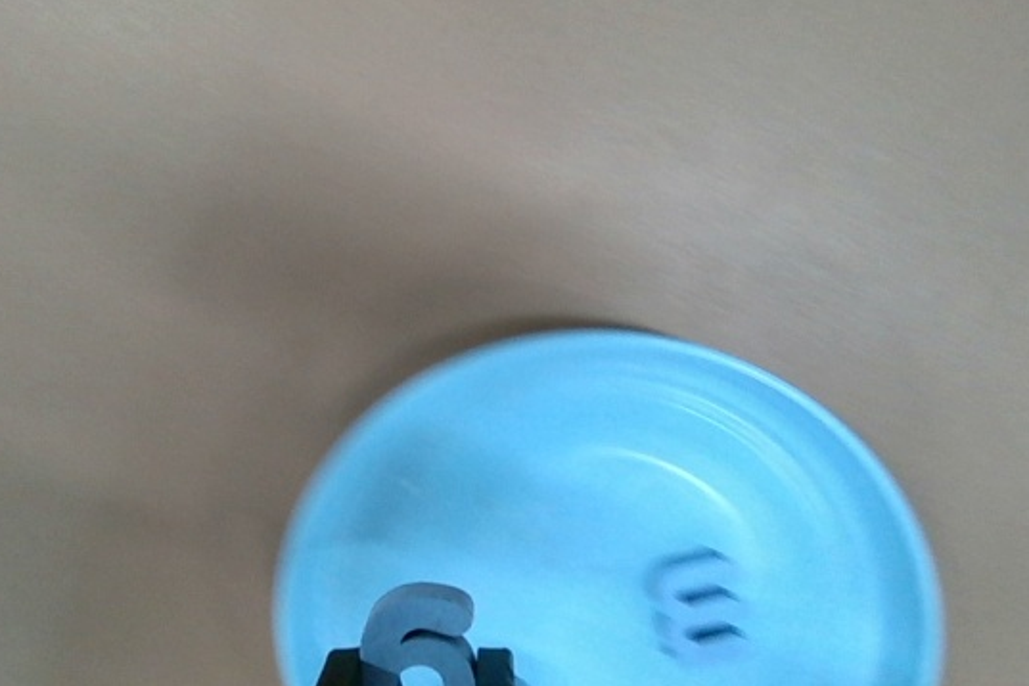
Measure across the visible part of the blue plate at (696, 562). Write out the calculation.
Actual size ≈ 18.7 cm
Opposite edges: (315, 480), (942, 640)
Size in the image = √((942 - 315)² + (640 - 480)²) = 647 px
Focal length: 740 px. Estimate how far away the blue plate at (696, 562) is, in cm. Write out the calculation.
Distance from the camera = focal length × actual size / size in the image = 740 × 18.7 / 647 = 21.4 cm
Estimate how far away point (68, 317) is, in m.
0.244
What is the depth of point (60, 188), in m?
0.234
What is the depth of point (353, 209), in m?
0.227
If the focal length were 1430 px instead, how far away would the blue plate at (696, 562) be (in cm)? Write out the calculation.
Distance from the camera = focal length × actual size / size in the image = 1430 × 18.7 / 647 = 41.3 cm
